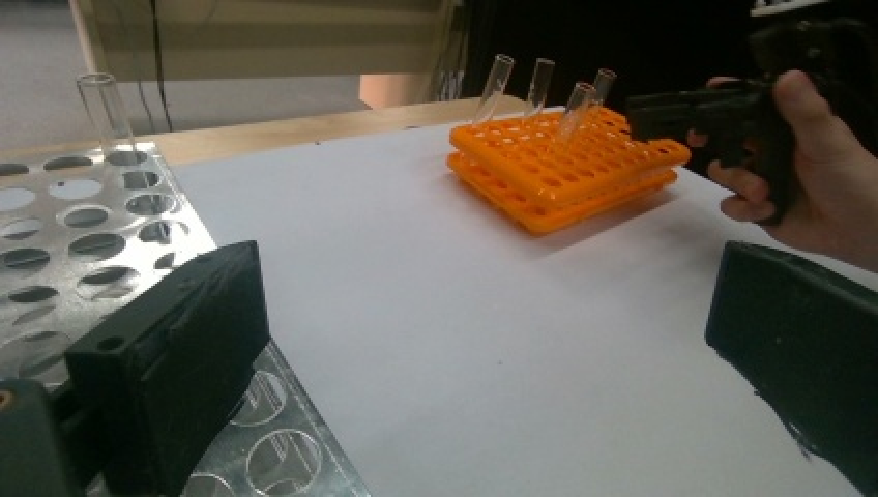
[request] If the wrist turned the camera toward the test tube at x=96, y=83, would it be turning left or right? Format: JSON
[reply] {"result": "left"}
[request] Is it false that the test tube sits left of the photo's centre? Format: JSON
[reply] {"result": "no"}
